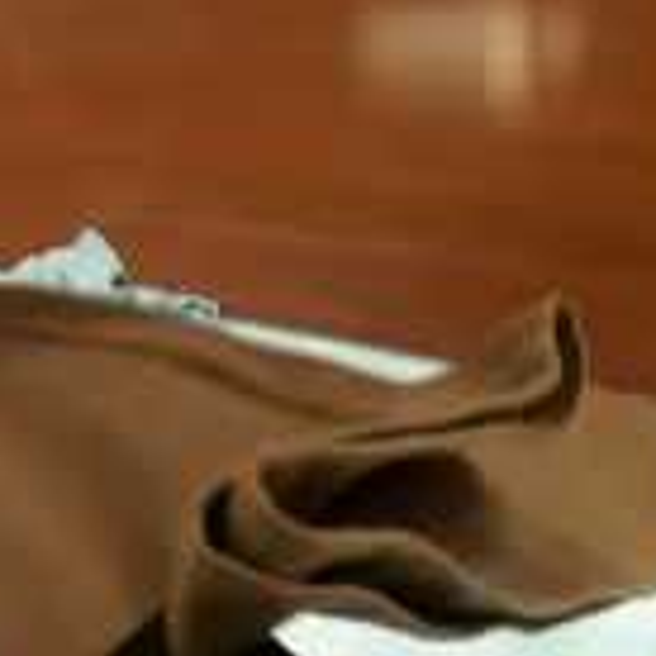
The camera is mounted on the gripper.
1. Is it more than 1000 mm from the camera to pixel (368,168)?
no
2. I'd like the distance from the camera to pixel (87,178). I need it in millimetres. Use a full sentence.
The depth at pixel (87,178) is 829 mm.
3. Range to pixel (54,211), in millimetres? Use a full sentence.
The camera sees pixel (54,211) at a depth of 838 mm.
4. Say the depth of pixel (620,116). I need it in millimetres. Use a full sentence.
The distance between the lens and pixel (620,116) is 705 mm.
5. Pixel (244,106): more than 1500 mm from the lens or not?
no
6. If I'm looking through this camera, how far away is pixel (449,240), in millimetres? Use a full sentence.
From the viewpoint of this photo, pixel (449,240) is 739 mm away.
7. I want to know how far pixel (496,154) is from the camera. I need it in millimetres. Use a full sentence.
The distance from the camera to pixel (496,154) is 730 mm.
